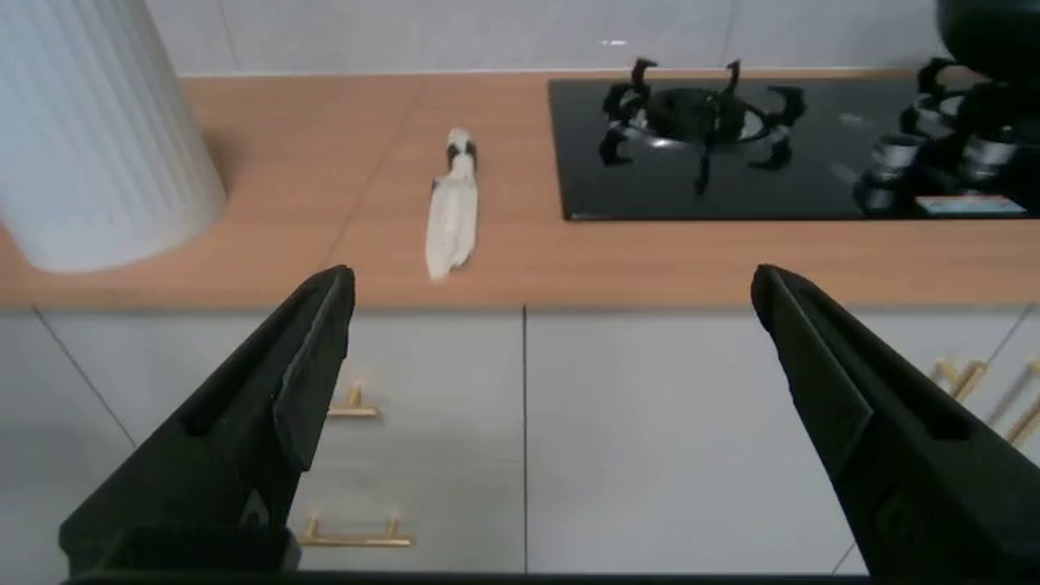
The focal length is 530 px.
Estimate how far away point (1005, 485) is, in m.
0.068
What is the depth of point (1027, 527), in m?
0.062
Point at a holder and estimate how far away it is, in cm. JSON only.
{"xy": [98, 138], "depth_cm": 37.2}
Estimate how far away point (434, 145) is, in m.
0.618
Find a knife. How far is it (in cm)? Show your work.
Pixel: (450, 215)
Edges: (429, 202), (478, 206)
Span in the image = √((478 − 429)² + (206 − 202)²) = 49 px
Real span ≈ 4.6 cm
Distance from the camera = focal length × real span / span in the image = 530 × 4.6 / 49 = 49.8 cm
